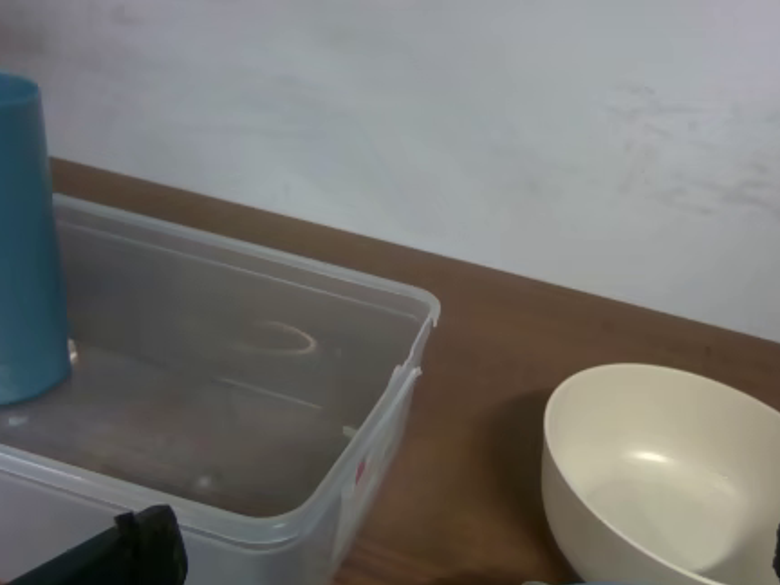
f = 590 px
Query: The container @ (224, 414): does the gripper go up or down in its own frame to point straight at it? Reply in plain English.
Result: In the gripper frame, pointing straight at the container @ (224, 414) requires the gripper to move down.
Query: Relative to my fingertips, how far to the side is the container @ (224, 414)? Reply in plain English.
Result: The side-to-side move that centers the gripper on the container @ (224, 414) is 15.2 centimetres to the left.
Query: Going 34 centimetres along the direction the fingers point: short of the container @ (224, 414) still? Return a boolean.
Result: false
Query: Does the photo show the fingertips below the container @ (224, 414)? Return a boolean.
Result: True.
